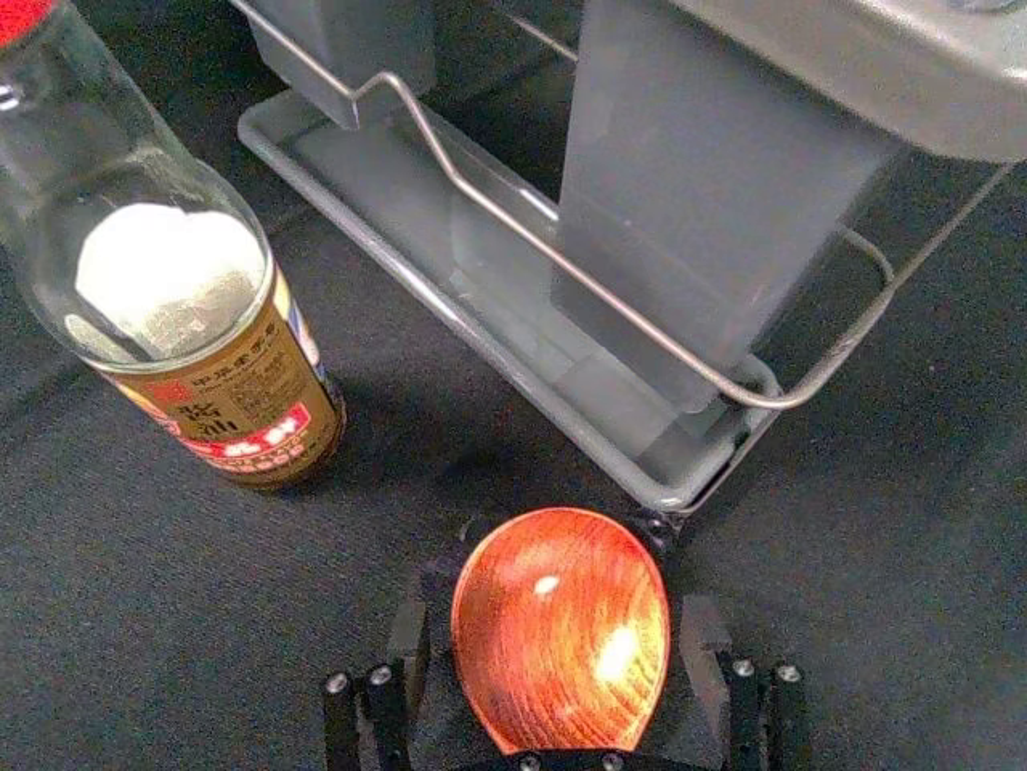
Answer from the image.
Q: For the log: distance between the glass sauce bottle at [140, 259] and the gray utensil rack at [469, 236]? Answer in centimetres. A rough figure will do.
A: 15
